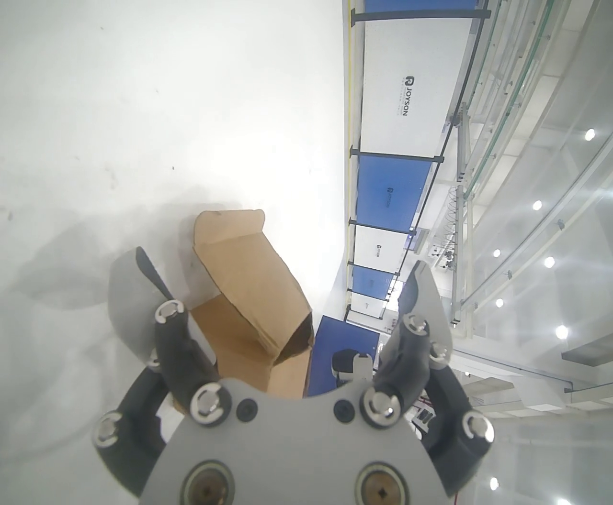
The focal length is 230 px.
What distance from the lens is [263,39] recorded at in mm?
178

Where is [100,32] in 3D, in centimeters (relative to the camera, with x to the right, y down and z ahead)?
(-8.2, -9.2, 8.4)

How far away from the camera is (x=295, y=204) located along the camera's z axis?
1.049 ft

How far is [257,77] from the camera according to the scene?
0.184 meters

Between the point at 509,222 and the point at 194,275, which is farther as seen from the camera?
the point at 509,222

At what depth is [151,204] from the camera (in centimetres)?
12.7

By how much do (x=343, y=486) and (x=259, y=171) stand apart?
220 mm

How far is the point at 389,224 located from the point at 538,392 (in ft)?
14.626

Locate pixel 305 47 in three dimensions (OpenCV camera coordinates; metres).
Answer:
(0.008, -0.228, 0.245)

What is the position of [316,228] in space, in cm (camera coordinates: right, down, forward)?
(3.6, -4.6, 44.3)

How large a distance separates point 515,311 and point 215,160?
22.080ft

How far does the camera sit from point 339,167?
0.492 meters

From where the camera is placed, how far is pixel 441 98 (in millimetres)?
2189

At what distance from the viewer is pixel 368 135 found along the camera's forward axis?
2832 millimetres

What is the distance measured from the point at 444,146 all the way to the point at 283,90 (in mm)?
3105

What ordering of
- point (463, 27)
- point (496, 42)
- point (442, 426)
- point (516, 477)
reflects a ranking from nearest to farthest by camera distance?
1. point (442, 426)
2. point (463, 27)
3. point (496, 42)
4. point (516, 477)

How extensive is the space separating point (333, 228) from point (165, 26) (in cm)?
49.4

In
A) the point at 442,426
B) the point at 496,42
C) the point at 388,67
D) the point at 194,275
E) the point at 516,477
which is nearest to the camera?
the point at 442,426

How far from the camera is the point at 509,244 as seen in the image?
4.554m

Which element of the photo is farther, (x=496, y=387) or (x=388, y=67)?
(x=496, y=387)

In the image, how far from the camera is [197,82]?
135mm

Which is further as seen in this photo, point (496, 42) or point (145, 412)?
point (496, 42)

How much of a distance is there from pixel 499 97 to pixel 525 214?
2282mm
